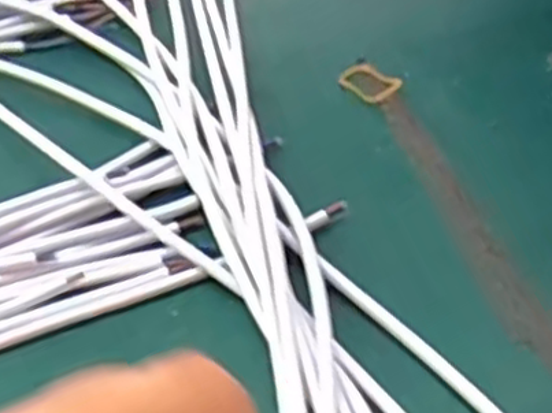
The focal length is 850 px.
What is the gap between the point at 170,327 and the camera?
37.3 centimetres

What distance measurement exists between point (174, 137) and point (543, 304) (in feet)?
0.655

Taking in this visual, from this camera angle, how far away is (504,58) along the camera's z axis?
0.481 meters

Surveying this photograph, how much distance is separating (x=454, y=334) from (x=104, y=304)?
0.518 feet

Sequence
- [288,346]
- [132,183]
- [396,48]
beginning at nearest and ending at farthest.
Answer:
[288,346], [132,183], [396,48]

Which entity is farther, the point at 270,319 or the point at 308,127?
the point at 308,127

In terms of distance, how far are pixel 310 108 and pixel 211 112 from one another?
2.11 inches

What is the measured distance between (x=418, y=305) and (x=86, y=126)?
0.705 ft

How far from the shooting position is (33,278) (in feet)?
1.288

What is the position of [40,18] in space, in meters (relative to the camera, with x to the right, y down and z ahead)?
(-0.145, -0.116, 0.537)

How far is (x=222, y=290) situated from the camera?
1.242 ft

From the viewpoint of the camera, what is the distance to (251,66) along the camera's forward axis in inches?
19.33

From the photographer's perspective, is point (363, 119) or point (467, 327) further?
point (363, 119)

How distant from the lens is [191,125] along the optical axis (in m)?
0.437

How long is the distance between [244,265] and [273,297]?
0.88 inches

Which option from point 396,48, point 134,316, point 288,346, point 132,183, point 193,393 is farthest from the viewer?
point 396,48

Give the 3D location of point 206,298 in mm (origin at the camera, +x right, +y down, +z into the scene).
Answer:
(-31, 41, 378)

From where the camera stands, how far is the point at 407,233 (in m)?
0.391

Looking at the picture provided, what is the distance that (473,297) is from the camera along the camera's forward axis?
36.0 cm

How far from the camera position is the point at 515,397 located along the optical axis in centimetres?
32.3

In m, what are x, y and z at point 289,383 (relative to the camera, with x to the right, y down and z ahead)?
(0.005, 0.070, 0.330)

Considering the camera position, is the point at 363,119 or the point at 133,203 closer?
the point at 133,203

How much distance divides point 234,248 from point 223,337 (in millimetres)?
42
